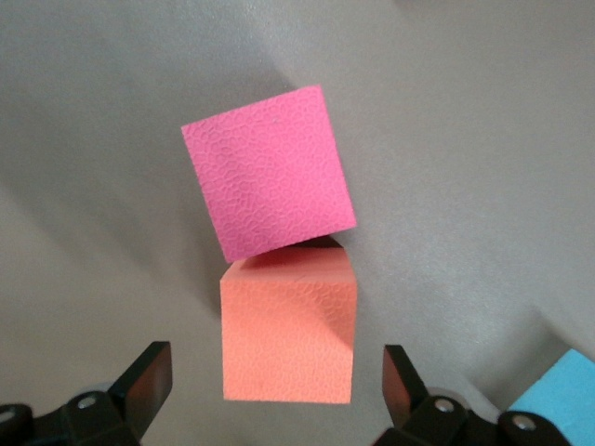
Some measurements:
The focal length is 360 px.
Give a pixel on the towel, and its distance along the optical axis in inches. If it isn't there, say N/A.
N/A
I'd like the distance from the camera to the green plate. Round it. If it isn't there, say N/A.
N/A
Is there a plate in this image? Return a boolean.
False
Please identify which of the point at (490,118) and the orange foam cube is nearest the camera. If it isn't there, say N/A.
The orange foam cube
